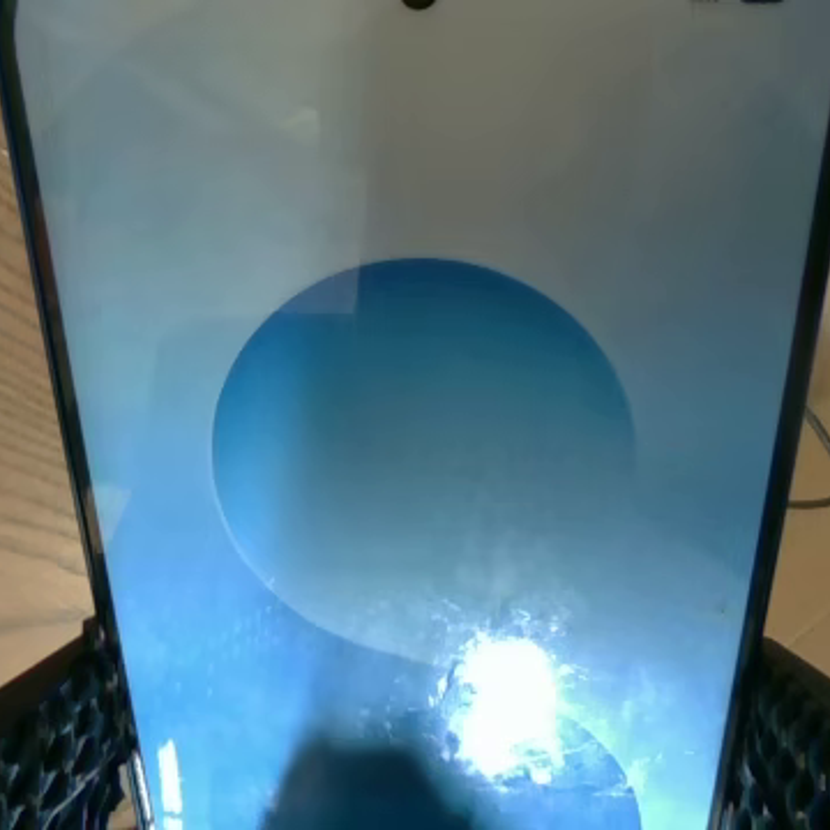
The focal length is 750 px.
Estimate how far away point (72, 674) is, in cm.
8.1
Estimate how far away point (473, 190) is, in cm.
6.8
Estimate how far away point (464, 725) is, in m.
0.088
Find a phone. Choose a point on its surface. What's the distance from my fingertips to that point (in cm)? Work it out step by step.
Where the fingertips would meet: at (425, 681), depth ≈ 9.5 cm
Phone: at (434, 229), depth ≈ 7.0 cm
Ahead = object depth - fingertip depth = 7.0 - 9.5 = -2.5 cm
Right of the fingertips ≈ 0.1 cm
Down from the fingertips ≈ -5.1 cm
Straight-line distance = √(ahead² + right² + down²) = √((-2.5)² + 0.1² + (-5.1)²) = 5.7 cm
